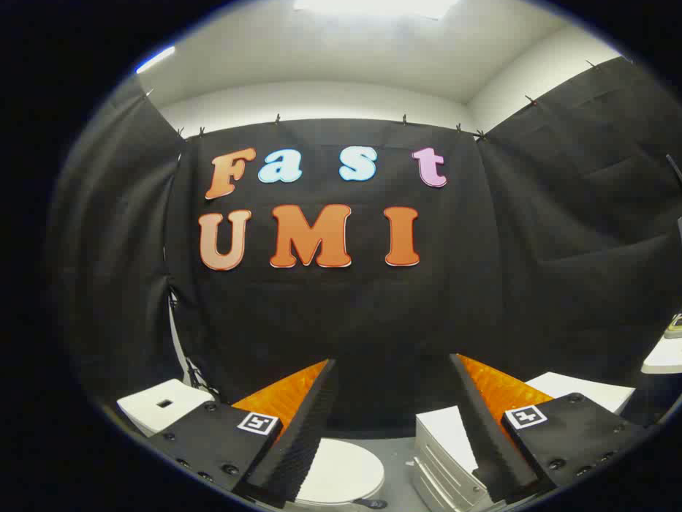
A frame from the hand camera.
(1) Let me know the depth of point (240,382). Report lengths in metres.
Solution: It's about 1.163 m away.
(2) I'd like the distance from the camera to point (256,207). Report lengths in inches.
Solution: 46.8 in, roughly.
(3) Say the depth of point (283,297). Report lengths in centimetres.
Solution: 112.9 cm or so.
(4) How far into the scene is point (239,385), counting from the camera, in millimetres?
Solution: 1165 mm from the camera.
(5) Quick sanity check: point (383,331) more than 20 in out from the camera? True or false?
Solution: True
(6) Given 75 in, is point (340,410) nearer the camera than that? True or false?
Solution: True
